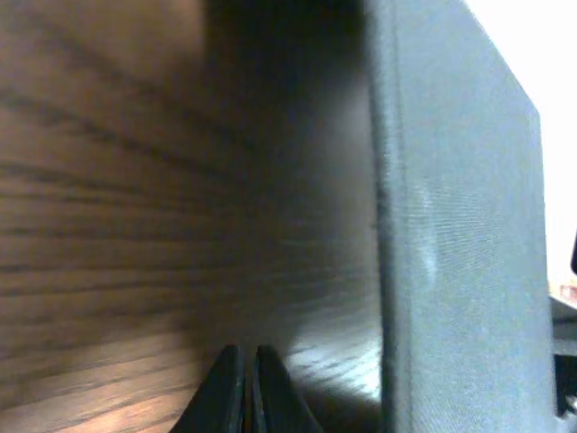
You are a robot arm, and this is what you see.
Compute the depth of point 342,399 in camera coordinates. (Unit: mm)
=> 207 mm or so.
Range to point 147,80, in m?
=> It's 0.098 m away.
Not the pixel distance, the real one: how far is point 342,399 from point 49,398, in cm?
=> About 15.5 cm apart.
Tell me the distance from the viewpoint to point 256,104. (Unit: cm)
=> 13.3 cm from the camera.
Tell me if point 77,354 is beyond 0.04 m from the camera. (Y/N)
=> Y
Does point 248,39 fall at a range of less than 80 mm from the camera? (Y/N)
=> N
